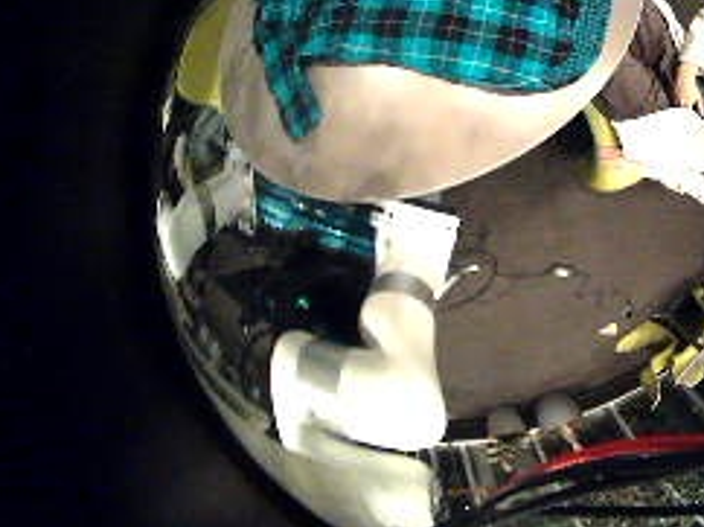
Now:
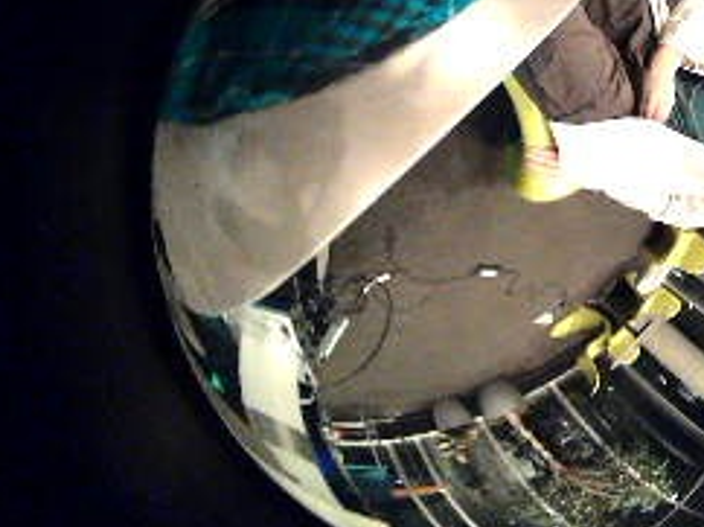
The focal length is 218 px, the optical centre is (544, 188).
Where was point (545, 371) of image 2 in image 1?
[607, 390]
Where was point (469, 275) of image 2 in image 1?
[545, 273]
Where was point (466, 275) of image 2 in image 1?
[543, 273]
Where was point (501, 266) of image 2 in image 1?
[574, 266]
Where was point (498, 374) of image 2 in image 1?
[561, 386]
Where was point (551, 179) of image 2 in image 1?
[617, 170]
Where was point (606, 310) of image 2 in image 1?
[673, 326]
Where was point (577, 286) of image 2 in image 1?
[644, 296]
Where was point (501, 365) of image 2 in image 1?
[565, 375]
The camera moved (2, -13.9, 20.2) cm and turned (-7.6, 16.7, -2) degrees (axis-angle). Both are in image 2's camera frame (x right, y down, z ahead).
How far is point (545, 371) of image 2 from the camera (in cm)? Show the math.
In image 1: (607, 390)
Lens distortion: too large to triangulate
Depth ≈ 270.1 cm
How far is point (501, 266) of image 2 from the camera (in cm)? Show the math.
In image 1: (574, 266)
Lens distortion: small
Corrected for the turn = (574, 266) rotated by (7.6, -16.7, 2) degrees = (508, 235)
Shift in y = 235 − 266 = -31 px
Pixels from centre = 235 − 188 = 47 px
Depth = (focal length × move down − pixels from centre × move ahead) ÷ shift = (218 × (-13.9) − 47 × 20.2) ÷ (-31) = (-3030.2 − 949.4) ÷ (-31) = -3979.6 ÷ (-31) = 128.4 cm
